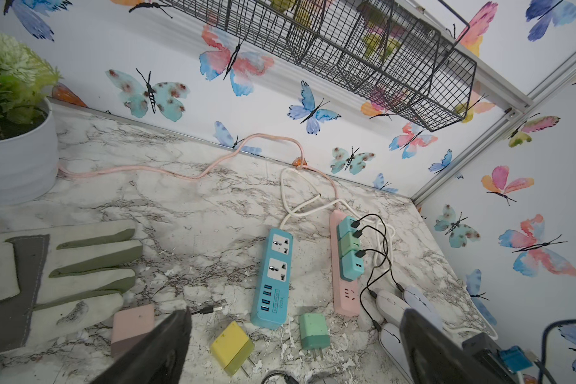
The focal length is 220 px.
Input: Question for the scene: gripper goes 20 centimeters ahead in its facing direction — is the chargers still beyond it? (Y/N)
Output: N
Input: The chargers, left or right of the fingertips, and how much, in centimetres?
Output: left by 7.9 centimeters
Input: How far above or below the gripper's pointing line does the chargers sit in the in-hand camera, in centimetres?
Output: down by 20.8 centimeters
